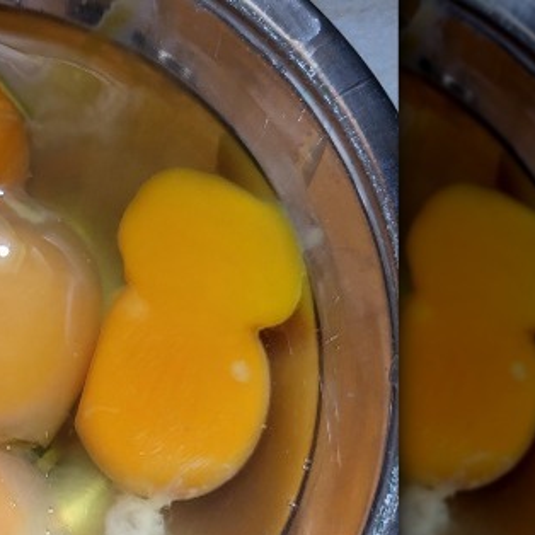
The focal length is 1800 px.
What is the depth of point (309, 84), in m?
0.348
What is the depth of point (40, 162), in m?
0.354
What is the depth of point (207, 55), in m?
0.353
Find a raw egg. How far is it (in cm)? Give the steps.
Pixel: (188, 336)
Endpoints: (150, 496), (222, 179)
Span in pixels = sqrt((222 - 150)^2 + (496 - 179)^2) = 325 px
Actual span: about 6.2 cm
Depth = focal length * actual span / span in pixels = 1800 * 6.2 / 325 = 34.3 cm
